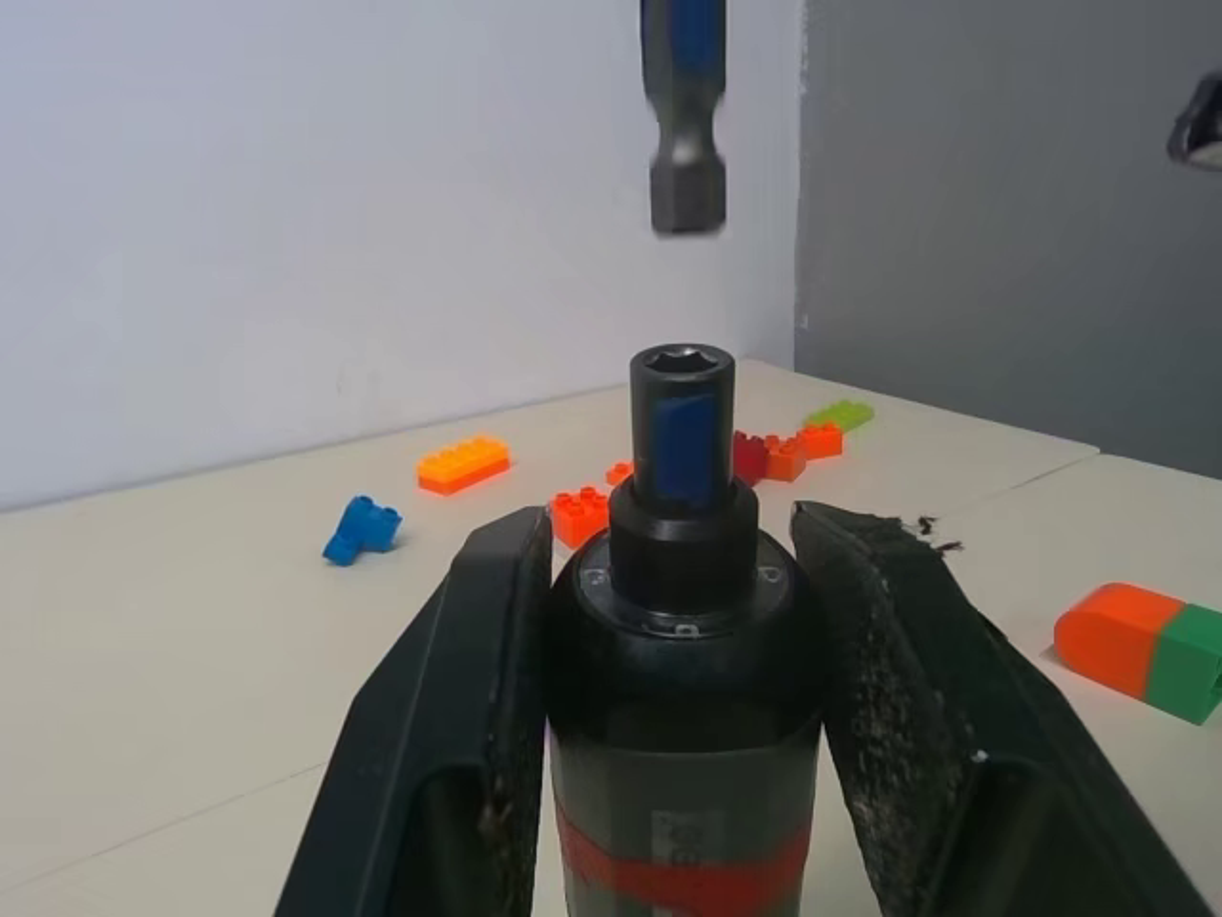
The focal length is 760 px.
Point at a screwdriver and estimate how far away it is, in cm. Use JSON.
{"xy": [680, 29], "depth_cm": 6.9}
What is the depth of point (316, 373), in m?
0.615
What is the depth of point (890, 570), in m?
0.072
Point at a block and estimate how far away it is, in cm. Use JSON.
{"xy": [468, 463], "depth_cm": 53.6}
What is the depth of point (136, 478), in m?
0.557
